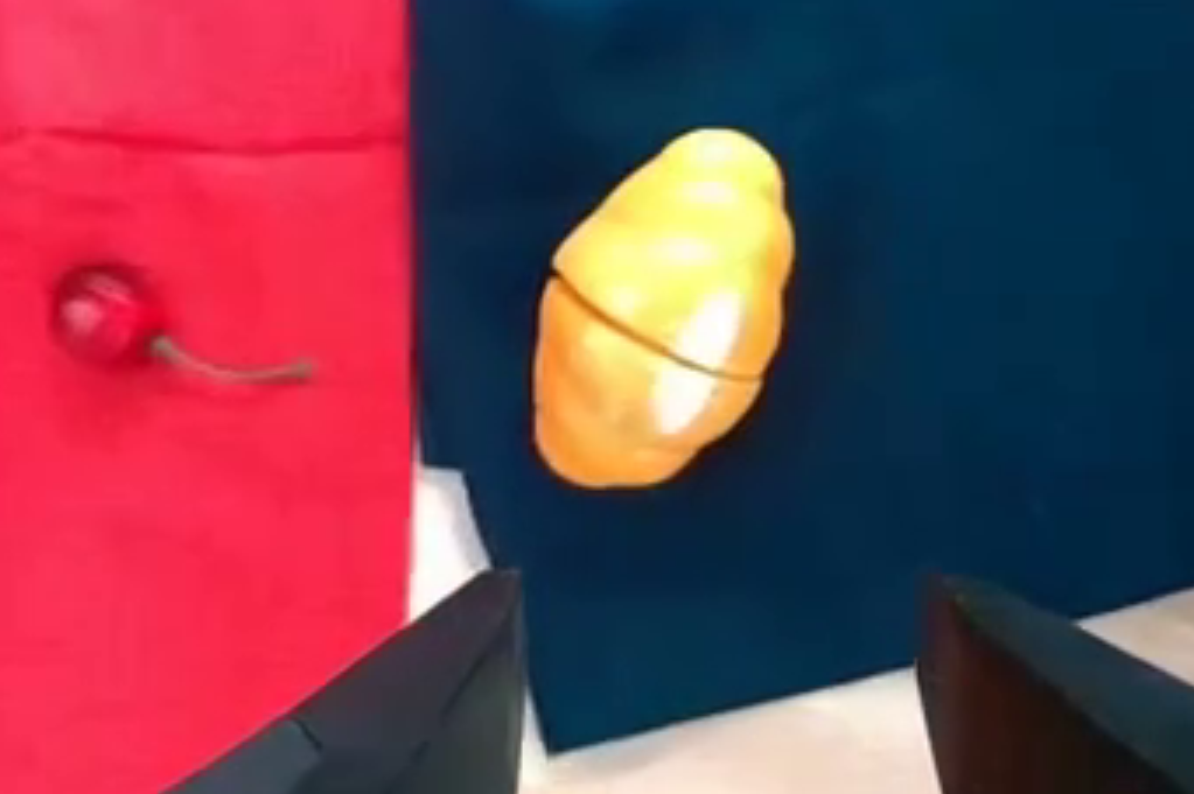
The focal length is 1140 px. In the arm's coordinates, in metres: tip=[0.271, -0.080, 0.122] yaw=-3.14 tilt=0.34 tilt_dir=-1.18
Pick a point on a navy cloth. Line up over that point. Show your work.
Navy cloth: at (1066, 176)
Spot straight below the gripper: (761, 480)
Gap right in the picture ≈ 0.061 m
Gap up in the picture ≈ 0.063 m
Picture right, in the arm's axes = (cos(yaw), sin(yaw)) = (cos(-3.14), sin(-3.14)) = (-1.000, -0.002)
Picture up, in the arm's axes = (-sin(yaw), cos(yaw)) = (0.002, -1.000)
Move = gap right * picture right + gap up * picture up = 0.061 * (-1.000, -0.002) + 0.063 * (0.002, -1.000) = (-0.061, -0.063) m
Target = tip + move = (0.271, -0.080) + (-0.061, -0.063) = (0.210, -0.143) m
Distance to move = sqrt((-0.061)^2 + (-0.063)^2) = 0.088 m
Lined up already (within 0.02 m)? 0.088 >= 0.02, so no
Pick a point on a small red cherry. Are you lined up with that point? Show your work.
Small red cherry: at (106, 316)
Spot straight below the gripper: (761, 480)
Gap right in the picture ≈ -0.139 m
Gap up in the picture ≈ 0.033 m
Picture right, in the arm's axes = (cos(yaw), sin(yaw)) = (cos(-3.14), sin(-3.14)) = (-1.000, -0.002)
Picture up, in the arm's axes = (-sin(yaw), cos(yaw)) = (0.002, -1.000)
Move = gap right * picture right + gap up * picture up = -0.139 * (-1.000, -0.002) + 0.033 * (0.002, -1.000) = (0.139, -0.033) m
Target = tip + move = (0.271, -0.080) + (0.139, -0.033) = (0.410, -0.113) m
Distance to move = sqrt(0.139^2 + (-0.033)^2) = 0.143 m
Lined up (within 0.02 m)? 0.143 >= 0.02, so no
